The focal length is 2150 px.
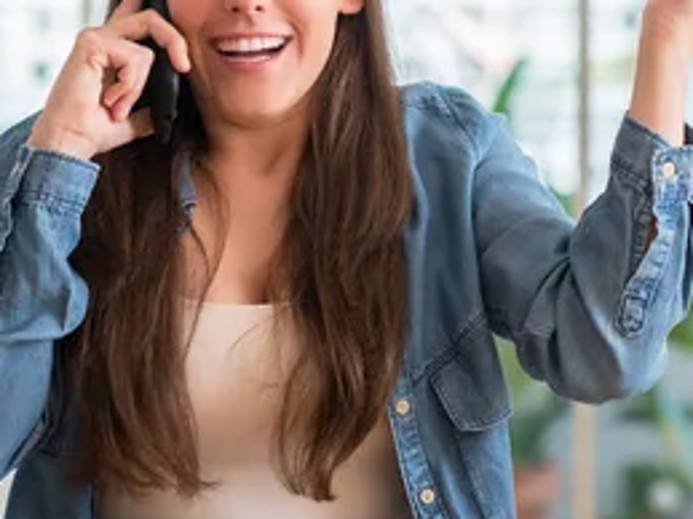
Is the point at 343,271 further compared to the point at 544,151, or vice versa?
the point at 544,151

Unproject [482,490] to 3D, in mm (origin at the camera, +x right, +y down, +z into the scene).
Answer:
(115, 196, 1821)

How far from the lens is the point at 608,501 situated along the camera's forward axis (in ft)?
10.1

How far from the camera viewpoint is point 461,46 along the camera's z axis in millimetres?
3065

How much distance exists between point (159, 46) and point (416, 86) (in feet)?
0.85

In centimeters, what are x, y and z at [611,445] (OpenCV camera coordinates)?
(38, 27, 309)

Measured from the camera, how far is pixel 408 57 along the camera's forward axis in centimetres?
302

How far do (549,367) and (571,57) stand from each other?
1353mm

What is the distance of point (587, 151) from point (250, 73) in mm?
1314

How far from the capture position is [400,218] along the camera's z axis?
1827 mm

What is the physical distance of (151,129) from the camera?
1.88 m

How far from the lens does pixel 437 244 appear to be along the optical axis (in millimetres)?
1858

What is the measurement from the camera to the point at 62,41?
3132 millimetres

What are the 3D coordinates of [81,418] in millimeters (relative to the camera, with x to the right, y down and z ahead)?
(-220, 132, 1797)

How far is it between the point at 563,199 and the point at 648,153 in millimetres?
1451

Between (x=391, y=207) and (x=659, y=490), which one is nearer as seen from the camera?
(x=391, y=207)

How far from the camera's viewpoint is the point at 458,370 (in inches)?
71.9

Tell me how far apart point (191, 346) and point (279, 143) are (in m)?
0.20

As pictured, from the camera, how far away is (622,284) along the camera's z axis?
1669 mm

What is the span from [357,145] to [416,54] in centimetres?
123

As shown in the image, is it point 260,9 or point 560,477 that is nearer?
point 260,9
